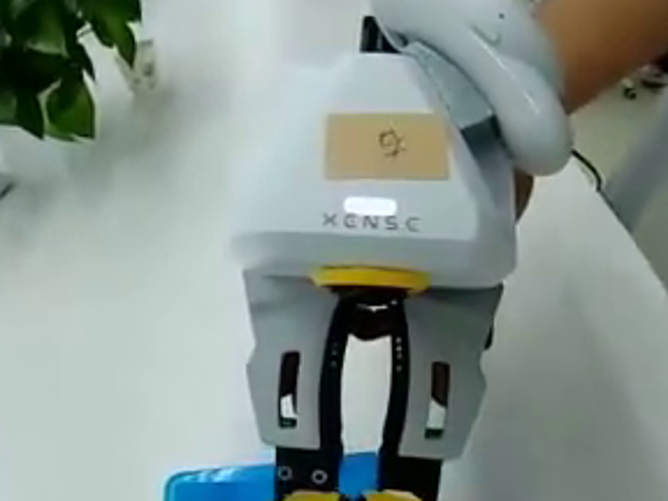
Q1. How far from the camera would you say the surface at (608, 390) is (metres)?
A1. Its depth is about 0.28 metres.

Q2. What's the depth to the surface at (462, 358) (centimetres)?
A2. 16 centimetres.

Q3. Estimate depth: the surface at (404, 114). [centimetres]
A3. I'd estimate 10 centimetres.

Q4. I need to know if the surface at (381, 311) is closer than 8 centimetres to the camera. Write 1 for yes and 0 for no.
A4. 0

